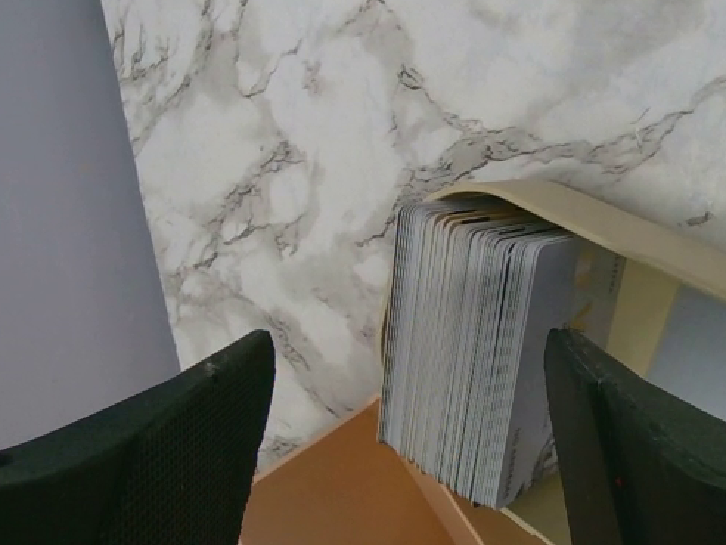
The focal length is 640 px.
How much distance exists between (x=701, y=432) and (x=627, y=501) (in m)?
0.014

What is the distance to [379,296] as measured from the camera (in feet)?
0.973

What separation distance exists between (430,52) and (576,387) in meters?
0.174

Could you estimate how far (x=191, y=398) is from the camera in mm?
103

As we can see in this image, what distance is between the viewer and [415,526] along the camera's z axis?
0.914 ft

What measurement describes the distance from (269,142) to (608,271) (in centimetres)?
19.9

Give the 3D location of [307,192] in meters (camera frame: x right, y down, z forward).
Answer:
(-0.026, -0.039, 0.321)

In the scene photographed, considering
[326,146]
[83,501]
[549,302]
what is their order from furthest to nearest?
[326,146]
[549,302]
[83,501]

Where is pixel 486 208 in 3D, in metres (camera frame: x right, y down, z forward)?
(0.039, -0.020, 0.199)

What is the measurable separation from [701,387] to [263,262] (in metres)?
0.236

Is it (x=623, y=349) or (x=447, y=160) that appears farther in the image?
(x=447, y=160)

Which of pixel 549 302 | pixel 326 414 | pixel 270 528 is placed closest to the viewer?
pixel 549 302

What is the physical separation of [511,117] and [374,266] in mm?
99

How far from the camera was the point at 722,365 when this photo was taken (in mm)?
187

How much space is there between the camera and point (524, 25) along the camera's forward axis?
0.718 ft

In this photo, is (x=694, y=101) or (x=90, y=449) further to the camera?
(x=694, y=101)

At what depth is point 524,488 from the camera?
0.199 m

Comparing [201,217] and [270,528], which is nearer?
[270,528]

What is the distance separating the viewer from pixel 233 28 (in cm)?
34.1

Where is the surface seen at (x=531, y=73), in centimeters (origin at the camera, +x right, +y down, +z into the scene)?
(6.0, -7.1, 22.0)

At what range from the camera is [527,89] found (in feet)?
0.730

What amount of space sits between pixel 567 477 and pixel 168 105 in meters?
0.350

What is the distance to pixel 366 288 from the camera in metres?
0.302
